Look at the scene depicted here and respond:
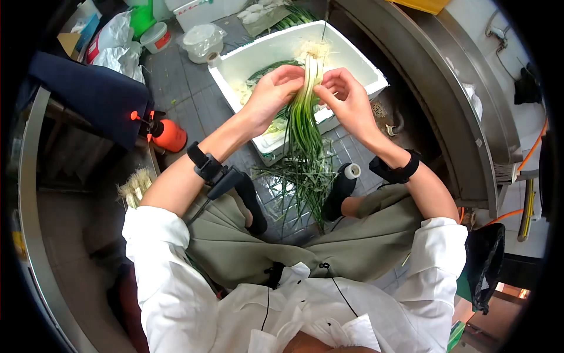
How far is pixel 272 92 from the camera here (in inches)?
9.65

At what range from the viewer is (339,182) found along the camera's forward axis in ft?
2.596

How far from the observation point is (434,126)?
0.604m

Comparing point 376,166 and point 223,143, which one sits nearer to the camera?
point 223,143

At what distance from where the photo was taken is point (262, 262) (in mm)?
390

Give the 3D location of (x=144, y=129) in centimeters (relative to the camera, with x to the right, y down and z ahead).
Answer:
(-56.8, -19.5, 58.0)

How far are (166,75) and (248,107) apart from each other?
1.130 metres

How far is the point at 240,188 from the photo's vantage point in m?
0.794

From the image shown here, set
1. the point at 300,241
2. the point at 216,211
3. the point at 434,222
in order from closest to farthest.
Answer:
the point at 434,222, the point at 216,211, the point at 300,241

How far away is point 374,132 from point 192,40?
1.093m

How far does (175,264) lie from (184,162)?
151 mm

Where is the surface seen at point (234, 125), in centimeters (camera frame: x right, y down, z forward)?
(-6.7, -7.4, 25.2)

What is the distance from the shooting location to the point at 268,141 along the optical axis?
536 millimetres

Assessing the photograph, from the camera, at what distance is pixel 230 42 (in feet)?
3.052

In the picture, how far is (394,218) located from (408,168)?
0.149m

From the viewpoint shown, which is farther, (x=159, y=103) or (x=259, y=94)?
(x=159, y=103)

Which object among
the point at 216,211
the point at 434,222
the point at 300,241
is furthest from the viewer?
the point at 300,241

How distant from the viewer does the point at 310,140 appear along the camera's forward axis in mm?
379

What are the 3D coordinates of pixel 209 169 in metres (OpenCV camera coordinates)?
(-0.106, -0.011, 0.258)

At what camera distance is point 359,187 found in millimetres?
840

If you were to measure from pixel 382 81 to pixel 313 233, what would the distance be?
2.431ft

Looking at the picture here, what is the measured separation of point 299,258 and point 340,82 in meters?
0.402

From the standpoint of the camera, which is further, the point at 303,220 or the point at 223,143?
the point at 303,220
